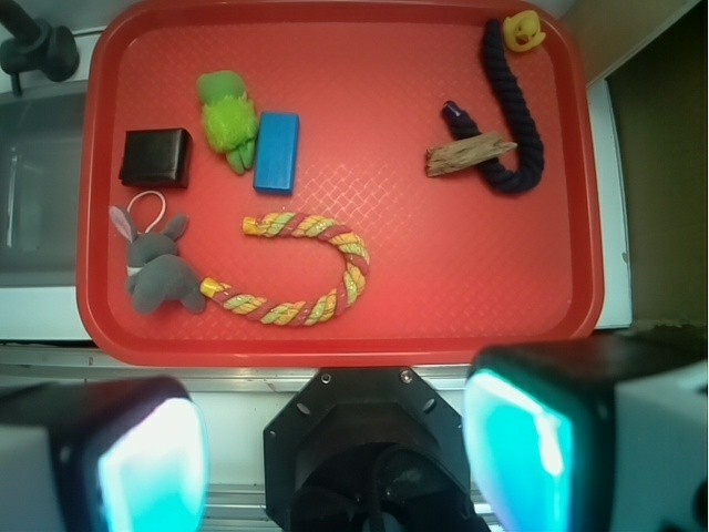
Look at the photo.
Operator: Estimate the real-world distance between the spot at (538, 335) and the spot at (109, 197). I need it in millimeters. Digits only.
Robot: 353
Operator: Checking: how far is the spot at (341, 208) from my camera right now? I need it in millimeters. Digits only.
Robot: 279
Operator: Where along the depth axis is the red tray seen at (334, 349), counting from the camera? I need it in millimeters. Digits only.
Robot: 262
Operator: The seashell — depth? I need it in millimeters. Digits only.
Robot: not in this picture
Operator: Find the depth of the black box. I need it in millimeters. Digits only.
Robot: 261
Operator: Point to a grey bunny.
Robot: (158, 273)
